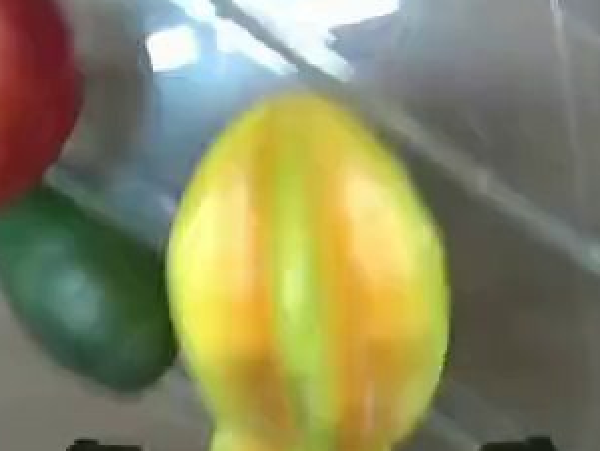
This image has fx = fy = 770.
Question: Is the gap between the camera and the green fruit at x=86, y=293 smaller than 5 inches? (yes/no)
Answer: No

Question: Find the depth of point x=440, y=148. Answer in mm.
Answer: About 330 millimeters.

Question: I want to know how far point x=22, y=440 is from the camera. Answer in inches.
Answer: It's roughly 14.9 inches from the lens.

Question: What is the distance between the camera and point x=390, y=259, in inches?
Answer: It's roughly 7.5 inches from the lens.

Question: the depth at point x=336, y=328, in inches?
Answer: Roughly 7.6 inches.

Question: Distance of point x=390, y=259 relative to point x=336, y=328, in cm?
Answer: Roughly 2.2 centimeters.

